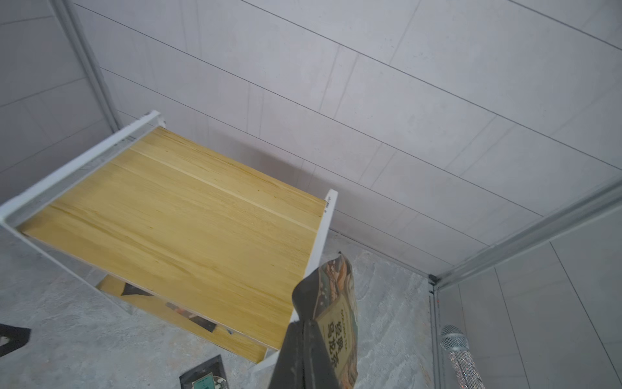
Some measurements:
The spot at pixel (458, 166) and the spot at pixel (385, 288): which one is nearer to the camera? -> spot at pixel (458, 166)
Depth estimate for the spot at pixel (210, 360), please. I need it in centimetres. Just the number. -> 46.1
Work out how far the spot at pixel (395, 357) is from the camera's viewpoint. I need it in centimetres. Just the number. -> 54.8
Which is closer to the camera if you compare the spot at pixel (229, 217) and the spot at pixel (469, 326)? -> spot at pixel (229, 217)
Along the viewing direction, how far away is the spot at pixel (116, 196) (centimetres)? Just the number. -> 25.8
